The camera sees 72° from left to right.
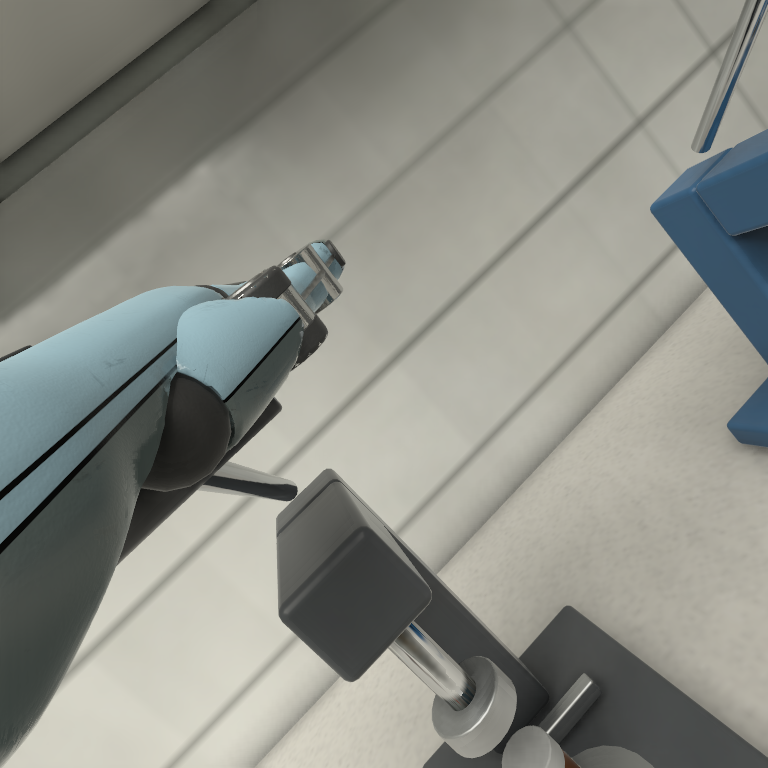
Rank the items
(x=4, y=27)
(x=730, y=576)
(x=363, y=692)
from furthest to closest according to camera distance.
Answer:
(x=363, y=692)
(x=4, y=27)
(x=730, y=576)

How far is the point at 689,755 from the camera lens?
259 millimetres

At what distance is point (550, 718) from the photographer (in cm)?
31.6

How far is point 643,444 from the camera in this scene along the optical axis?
534mm

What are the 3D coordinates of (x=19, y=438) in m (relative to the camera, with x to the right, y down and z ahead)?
(-0.045, 0.007, 0.064)

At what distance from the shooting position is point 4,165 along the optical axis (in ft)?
1.737

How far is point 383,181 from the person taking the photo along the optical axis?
607 mm

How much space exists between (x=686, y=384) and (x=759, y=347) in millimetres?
155

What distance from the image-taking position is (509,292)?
641mm

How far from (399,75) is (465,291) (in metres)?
0.259

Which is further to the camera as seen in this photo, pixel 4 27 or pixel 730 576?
pixel 4 27

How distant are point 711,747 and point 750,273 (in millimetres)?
294

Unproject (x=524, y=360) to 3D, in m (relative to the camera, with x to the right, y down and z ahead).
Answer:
(0.172, -0.029, 0.647)

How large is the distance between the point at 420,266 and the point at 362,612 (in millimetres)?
470

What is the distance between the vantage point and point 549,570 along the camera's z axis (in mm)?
488

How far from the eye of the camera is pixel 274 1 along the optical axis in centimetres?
57.8

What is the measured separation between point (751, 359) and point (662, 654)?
0.317 metres

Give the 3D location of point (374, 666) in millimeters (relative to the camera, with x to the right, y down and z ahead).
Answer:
(-10, 306, 572)

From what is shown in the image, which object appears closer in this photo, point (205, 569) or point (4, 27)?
point (4, 27)

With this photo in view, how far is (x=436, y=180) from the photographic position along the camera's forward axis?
62.0 cm

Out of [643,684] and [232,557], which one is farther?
[232,557]

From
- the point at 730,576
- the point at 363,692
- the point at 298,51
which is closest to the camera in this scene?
the point at 730,576

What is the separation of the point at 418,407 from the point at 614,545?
0.836 feet
